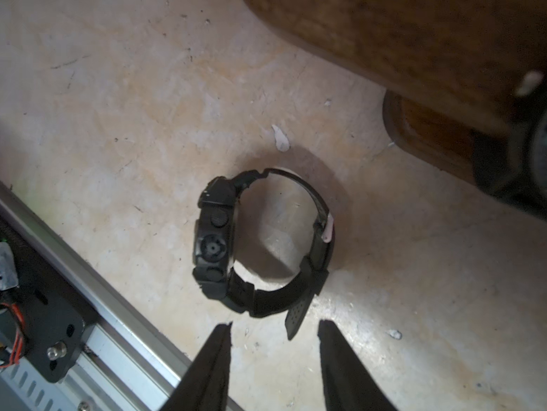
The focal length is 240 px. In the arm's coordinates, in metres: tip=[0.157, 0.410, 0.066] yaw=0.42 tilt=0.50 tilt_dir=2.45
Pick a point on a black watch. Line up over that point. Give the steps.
Black watch: pixel (224, 286)
Going straight down, the gripper lands at: (286, 309)
Error right in the picture ~ -0.027 m
Error up in the picture ~ 0.015 m
Picture right, in the arm's axes = (cos(yaw), sin(yaw)) = (cos(0.42), sin(0.42)) = (0.913, 0.408)
Picture up, in the arm's axes = (-sin(yaw), cos(yaw)) = (-0.408, 0.913)
Move = error right * picture right + error up * picture up = -0.027 * (0.913, 0.408) + 0.015 * (-0.408, 0.913) = (-0.031, 0.003) m
New position = tip + move = (0.157, 0.410) + (-0.031, 0.003) = (0.126, 0.413) m
Length of the move = sqrt((-0.031)**2 + 0.003**2) = 0.031 m
Lined up before the move (within 0.02 m)? 0.031 >= 0.02, so no
